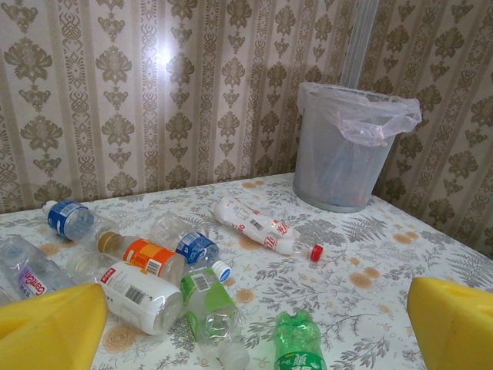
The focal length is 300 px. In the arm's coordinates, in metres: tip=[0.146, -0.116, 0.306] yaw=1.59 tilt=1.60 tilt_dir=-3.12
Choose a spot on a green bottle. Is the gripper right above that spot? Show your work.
Green bottle: at (296, 334)
Going straight down, the gripper lands: below the image
Error right in the image ≈ 0.083 m
Error up in the image ≈ 0.187 m
Image right, in the arm's axes = (cos(yaw), sin(yaw)) = (cos(1.59), sin(1.59)) = (-0.019, 1.000)
Image up, in the arm's axes = (-sin(yaw), cos(yaw)) = (-1.000, -0.019)
Move = error right · image right + error up · image up = 0.083 · (-0.019, 1.000) + 0.187 · (-1.000, -0.019) = (-0.189, 0.079) m
Target = tip + move = (0.146, -0.116) + (-0.189, 0.079) = (-0.043, -0.037) m
Length of the move = √((-0.189)² + 0.079²) = 0.205 m
Lined up (within 0.02 m)? 0.205 ≥ 0.02, so no
